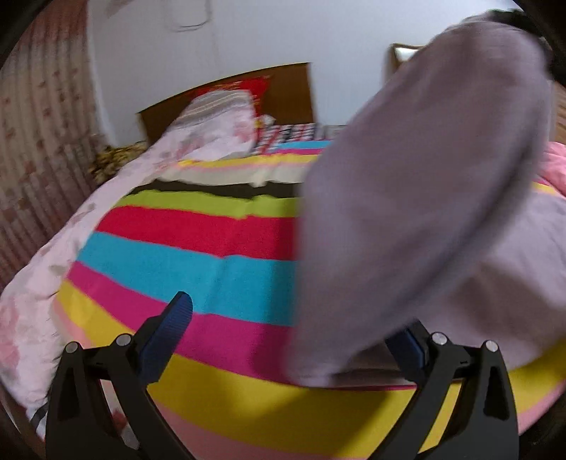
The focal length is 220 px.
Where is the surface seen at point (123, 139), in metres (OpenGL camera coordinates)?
(-1.613, 0.967, -1.664)

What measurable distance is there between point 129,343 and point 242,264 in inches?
5.69

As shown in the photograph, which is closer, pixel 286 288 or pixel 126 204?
pixel 286 288

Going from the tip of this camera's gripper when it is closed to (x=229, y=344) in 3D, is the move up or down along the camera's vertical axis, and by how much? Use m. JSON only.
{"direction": "down", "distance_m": 0.045}

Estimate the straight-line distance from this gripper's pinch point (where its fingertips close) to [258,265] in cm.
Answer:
7.0

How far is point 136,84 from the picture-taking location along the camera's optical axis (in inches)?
51.30

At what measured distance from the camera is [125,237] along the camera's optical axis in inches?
10.16

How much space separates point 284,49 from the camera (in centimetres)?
112.6

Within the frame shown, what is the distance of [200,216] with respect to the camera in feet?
0.882

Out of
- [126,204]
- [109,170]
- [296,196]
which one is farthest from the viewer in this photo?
[109,170]

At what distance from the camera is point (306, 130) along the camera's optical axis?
1283mm

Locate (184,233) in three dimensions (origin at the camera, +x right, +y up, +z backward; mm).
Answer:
(-116, 0, -246)

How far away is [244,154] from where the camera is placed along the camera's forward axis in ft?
2.999

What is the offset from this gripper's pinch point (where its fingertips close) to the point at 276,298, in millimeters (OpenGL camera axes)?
(-3, -16, -37)

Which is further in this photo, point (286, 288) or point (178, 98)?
point (178, 98)

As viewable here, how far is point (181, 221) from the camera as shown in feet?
0.866

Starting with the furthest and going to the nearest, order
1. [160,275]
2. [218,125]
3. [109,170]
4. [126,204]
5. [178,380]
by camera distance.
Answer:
1. [109,170]
2. [218,125]
3. [126,204]
4. [160,275]
5. [178,380]

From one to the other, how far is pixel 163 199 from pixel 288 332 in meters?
0.285

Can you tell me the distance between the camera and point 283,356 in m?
0.130

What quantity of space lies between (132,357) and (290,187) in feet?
0.922

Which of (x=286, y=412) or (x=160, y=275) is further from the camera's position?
(x=160, y=275)

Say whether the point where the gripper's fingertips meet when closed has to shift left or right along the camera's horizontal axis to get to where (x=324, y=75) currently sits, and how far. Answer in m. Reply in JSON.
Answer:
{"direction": "right", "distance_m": 0.303}

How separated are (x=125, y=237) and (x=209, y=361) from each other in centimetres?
22.9

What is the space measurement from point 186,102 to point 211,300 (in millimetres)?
1760

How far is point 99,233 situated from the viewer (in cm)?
28.1

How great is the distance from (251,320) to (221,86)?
153.2 cm

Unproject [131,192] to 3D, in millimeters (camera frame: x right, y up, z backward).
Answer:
(-302, 83, -362)
